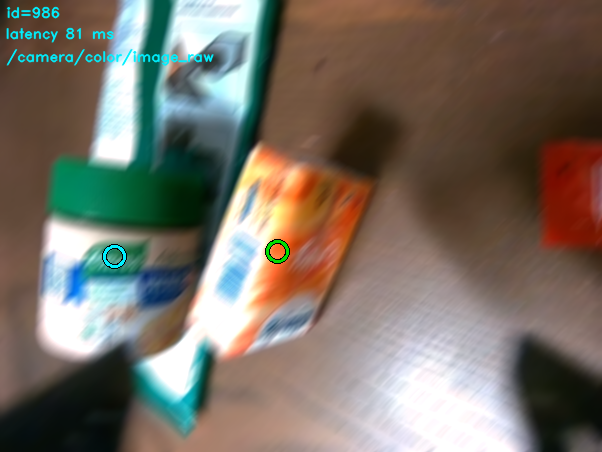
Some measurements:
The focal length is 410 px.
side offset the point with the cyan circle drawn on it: 3 inches to the left
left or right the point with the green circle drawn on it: Left
